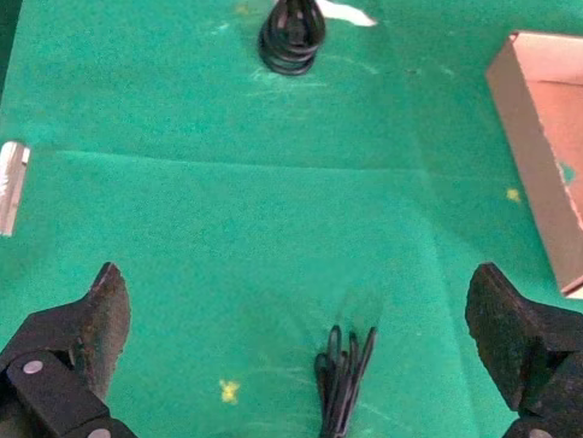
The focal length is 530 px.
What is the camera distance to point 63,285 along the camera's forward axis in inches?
13.19

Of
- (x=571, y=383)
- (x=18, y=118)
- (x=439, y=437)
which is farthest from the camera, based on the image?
(x=18, y=118)

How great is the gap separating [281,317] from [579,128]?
0.350 m

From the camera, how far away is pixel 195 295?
13.83 inches

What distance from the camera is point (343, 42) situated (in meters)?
0.512

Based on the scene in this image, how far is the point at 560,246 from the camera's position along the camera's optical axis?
1.331 ft

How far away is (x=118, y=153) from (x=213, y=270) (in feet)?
0.391

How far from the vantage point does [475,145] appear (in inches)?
18.79

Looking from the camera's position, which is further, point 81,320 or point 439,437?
point 439,437

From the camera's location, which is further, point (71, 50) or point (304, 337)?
point (71, 50)

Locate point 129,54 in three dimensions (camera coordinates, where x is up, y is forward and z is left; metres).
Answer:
(0.139, 0.446, 0.138)

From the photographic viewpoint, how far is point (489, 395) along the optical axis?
0.359 m

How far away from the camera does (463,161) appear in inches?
18.31

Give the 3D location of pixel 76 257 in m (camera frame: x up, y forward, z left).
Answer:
(-0.026, 0.347, 0.146)

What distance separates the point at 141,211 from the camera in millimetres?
374

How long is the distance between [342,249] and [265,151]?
10.2 cm

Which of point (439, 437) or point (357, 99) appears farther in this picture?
point (357, 99)

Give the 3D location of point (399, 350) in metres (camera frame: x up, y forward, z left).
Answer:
(-0.090, 0.361, -0.073)

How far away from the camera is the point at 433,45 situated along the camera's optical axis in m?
0.538

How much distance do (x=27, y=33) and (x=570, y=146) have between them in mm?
486

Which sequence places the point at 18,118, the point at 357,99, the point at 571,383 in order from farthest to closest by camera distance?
the point at 357,99
the point at 18,118
the point at 571,383

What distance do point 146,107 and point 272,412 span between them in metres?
0.254

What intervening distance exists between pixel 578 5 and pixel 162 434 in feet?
2.103
